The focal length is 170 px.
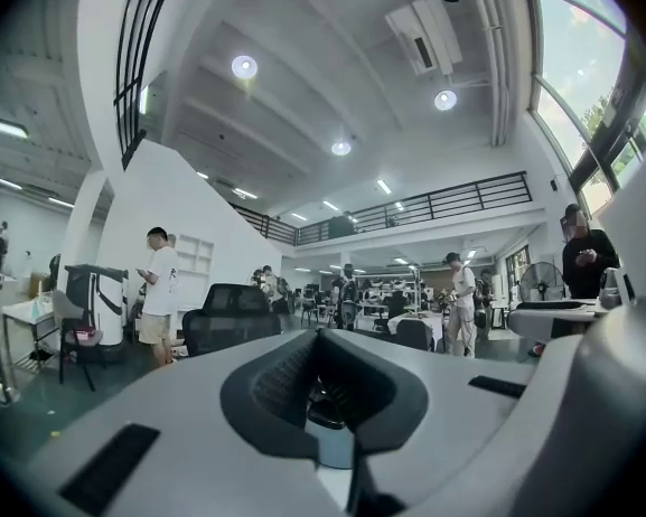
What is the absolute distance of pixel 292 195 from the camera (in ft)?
24.824

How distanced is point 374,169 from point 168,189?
21.053 ft

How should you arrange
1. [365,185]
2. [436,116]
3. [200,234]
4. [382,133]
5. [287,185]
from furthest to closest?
[287,185] → [365,185] → [382,133] → [436,116] → [200,234]

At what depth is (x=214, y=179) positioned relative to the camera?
20.556ft

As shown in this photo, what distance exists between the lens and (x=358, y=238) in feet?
17.380

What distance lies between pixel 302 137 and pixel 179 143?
4.768 meters

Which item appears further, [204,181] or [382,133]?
[382,133]

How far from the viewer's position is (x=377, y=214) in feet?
17.496

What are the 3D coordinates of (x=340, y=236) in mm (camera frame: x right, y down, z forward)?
(629, -762, 5877)

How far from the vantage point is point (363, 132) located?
4.936 metres

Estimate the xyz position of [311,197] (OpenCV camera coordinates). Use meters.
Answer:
(-0.496, -2.746, 7.304)

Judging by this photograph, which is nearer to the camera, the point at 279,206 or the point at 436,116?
the point at 436,116

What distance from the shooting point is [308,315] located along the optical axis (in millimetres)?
6191

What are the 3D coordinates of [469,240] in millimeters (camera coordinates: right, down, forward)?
(4861, -520, 4636)

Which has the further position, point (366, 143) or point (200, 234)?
point (366, 143)

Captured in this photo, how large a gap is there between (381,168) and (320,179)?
8.263 feet

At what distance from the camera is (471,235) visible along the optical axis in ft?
12.079

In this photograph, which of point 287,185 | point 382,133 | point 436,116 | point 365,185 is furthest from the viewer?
point 287,185

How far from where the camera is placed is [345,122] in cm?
461.8

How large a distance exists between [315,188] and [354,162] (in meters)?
2.012

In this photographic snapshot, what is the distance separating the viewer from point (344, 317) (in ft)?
12.022

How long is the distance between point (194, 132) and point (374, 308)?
872.3cm

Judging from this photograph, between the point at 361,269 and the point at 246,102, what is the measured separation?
7.311 meters
